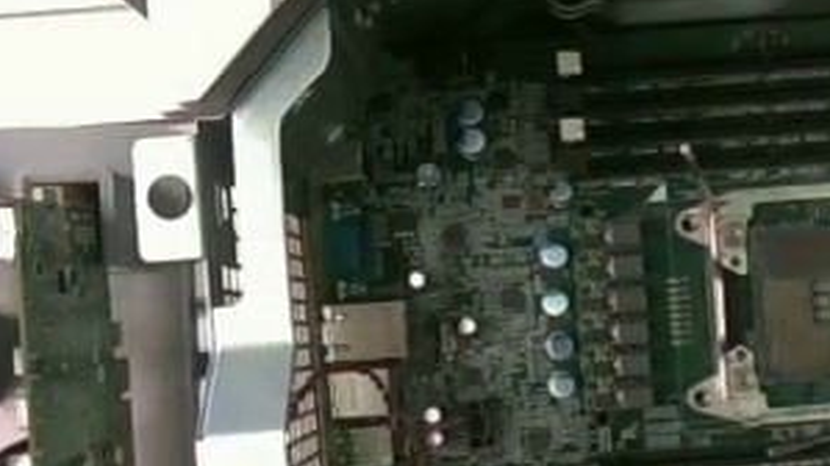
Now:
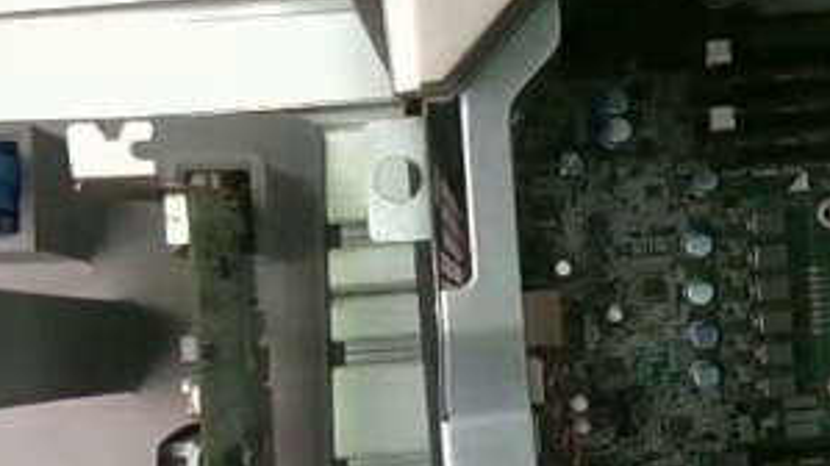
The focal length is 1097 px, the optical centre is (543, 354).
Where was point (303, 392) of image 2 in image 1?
[167, 402]
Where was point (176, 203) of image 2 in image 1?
[3, 217]
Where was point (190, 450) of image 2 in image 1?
[23, 463]
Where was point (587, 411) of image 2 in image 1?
[440, 423]
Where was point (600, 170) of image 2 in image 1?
[458, 181]
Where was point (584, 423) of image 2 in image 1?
[437, 434]
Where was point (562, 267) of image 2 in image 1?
[415, 278]
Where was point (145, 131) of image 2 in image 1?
out of view
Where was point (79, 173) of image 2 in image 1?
out of view
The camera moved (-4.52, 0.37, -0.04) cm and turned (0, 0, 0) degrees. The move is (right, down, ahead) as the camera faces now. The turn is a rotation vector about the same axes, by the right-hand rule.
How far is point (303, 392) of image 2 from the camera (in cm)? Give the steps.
Match in image 1: (167, 402)
Lens distortion: small
Corrected for the turn = (167, 402) rotated by (0, 0, 0) degrees = (167, 402)
Disparity in x = 167 − 303 = -136 px
Pixels from centre = 167 − 543 = -376 px
Depth = (focal length × move right − pixels from centre × move ahead) ÷ disparity = (1097 × (-4.52) − (-376) × (-0.04)) ÷ (-136) = (-4958.44 − 15.04) ÷ (-136) = -4973.48 ÷ (-136) = 36.6 cm
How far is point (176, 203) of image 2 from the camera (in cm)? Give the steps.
Match in image 1: (3, 217)
Lens distortion: small
Corrected for the turn = (3, 217) rotated by (0, 0, 0) degrees = (3, 217)
Disparity in x = 3 − 176 = -173 px
Pixels from centre = 3 − 543 = -540 px
Depth = (focal length × move right − pixels from centre × move ahead) ÷ disparity = (1097 × (-4.52) − (-540) × (-0.04)) ÷ (-173) = (-4958.44 − 21.6) ÷ (-173) = -4980.04 ÷ (-173) = 28.8 cm
